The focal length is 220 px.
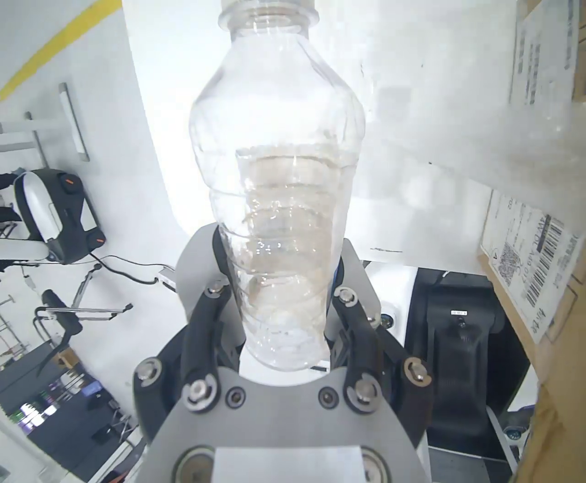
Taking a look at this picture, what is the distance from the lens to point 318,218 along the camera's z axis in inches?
3.62

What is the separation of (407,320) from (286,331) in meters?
0.59

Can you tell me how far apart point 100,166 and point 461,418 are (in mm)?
2263

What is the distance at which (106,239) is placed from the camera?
1807 millimetres

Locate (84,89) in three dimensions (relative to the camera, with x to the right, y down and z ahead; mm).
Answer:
(-1261, -977, 1256)

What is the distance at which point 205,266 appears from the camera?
0.10 m

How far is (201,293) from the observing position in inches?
3.81

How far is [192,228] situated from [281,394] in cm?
37.6

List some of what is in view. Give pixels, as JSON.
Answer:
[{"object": "clear bottle", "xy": [279, 183]}]

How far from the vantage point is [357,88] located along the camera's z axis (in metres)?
0.20

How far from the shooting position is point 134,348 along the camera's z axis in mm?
2480

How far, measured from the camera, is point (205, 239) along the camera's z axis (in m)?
0.12

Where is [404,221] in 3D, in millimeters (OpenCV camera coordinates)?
(132, -25, 239)

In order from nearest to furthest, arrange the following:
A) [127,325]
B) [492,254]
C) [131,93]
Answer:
[492,254] → [131,93] → [127,325]

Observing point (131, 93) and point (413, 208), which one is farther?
point (131, 93)

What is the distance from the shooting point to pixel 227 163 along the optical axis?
79 millimetres

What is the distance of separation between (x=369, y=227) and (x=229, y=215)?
0.681 feet

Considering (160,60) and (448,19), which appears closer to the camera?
(448,19)
